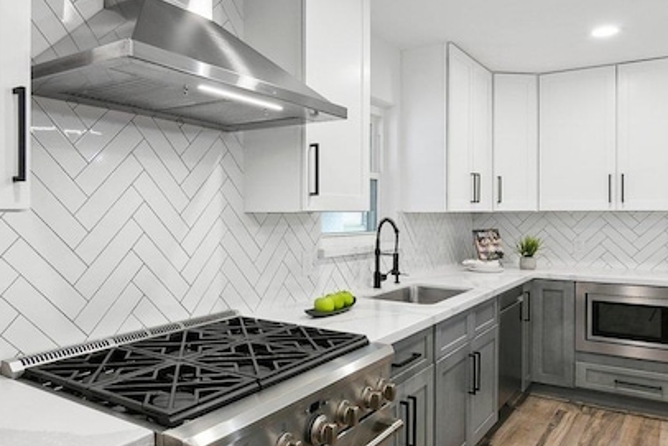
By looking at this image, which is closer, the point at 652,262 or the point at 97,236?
the point at 97,236

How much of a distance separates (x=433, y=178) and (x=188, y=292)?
2094 mm

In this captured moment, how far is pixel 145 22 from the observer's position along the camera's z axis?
1.49 metres

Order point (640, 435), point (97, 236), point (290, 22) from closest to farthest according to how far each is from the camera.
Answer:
point (97, 236) → point (290, 22) → point (640, 435)

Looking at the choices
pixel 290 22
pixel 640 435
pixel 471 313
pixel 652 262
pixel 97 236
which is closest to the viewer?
pixel 97 236

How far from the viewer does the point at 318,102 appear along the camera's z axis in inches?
73.8

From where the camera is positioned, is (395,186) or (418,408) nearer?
(418,408)

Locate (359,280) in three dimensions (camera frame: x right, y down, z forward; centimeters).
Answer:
(15, 34, 324)

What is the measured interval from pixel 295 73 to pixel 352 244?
4.16ft

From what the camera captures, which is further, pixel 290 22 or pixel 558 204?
pixel 558 204

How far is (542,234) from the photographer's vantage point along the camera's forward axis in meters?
4.80

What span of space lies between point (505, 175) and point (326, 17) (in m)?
2.54

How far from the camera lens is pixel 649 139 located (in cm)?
406

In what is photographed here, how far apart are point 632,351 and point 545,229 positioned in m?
1.26

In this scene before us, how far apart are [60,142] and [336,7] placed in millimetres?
1331

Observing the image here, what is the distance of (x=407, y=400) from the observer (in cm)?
223

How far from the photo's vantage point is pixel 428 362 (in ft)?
7.96

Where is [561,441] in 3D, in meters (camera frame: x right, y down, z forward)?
(1.36, 1.31, 3.37)

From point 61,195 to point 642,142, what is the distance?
13.0ft

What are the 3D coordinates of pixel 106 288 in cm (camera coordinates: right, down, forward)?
(-75, 22, 177)

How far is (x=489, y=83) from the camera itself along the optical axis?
171 inches

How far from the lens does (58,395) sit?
1322mm

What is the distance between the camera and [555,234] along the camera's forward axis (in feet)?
15.6
